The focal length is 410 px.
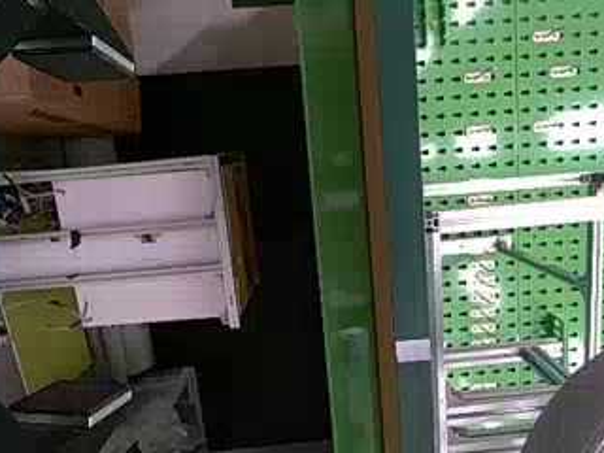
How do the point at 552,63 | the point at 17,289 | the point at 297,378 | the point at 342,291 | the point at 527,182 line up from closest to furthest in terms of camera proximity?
the point at 342,291 < the point at 527,182 < the point at 17,289 < the point at 552,63 < the point at 297,378

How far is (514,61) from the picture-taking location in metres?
1.116

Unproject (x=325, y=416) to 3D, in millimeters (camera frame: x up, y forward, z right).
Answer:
(-643, 1368, 82)

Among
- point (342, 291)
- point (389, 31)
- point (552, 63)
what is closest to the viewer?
point (389, 31)

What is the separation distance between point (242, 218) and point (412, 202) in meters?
0.690

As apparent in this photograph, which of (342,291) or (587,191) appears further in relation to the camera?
(587,191)

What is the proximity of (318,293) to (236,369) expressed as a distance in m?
0.366

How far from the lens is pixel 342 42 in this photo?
1.416ft

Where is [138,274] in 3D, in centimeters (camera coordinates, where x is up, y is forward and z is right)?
(-10.0, 86.7, -33.7)

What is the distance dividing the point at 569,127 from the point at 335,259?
1051 millimetres

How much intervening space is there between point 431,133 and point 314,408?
964 millimetres

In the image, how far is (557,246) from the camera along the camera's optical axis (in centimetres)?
117.8

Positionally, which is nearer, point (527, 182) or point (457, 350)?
point (457, 350)

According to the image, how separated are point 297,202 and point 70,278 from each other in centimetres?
62.5

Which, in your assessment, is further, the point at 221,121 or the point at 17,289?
the point at 221,121

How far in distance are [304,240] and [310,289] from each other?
159 millimetres

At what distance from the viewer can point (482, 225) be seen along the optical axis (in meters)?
0.361

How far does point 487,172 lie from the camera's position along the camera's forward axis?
3.803 feet

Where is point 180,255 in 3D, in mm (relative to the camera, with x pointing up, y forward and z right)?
(-61, 863, -251)

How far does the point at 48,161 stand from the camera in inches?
44.75

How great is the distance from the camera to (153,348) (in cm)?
132.9

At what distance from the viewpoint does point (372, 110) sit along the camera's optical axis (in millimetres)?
429

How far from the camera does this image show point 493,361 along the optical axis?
0.519 meters
